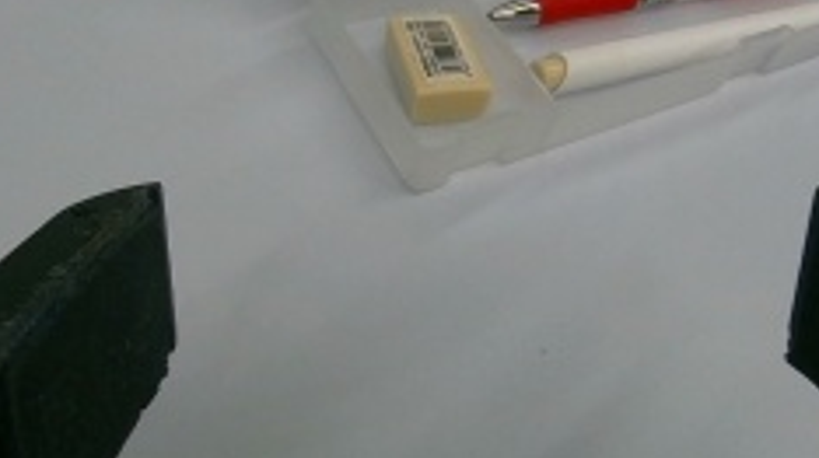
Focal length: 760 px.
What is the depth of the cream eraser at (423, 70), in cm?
21.7
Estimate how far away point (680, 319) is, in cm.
19.0
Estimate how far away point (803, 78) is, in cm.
25.9
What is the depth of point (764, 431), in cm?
17.4
